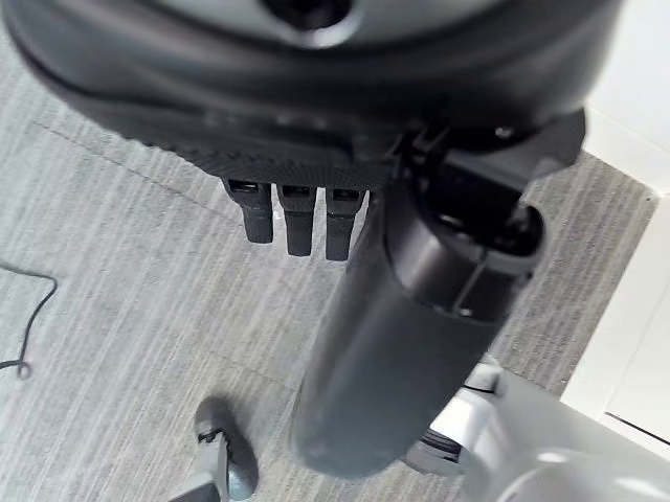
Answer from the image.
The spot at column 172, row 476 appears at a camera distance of 0.556 meters.
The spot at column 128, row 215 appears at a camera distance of 0.563 meters.
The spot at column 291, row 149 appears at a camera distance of 0.055 meters.
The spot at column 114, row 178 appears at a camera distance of 0.563 meters.
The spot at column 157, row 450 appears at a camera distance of 0.556 meters.
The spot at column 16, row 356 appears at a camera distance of 0.551 meters.
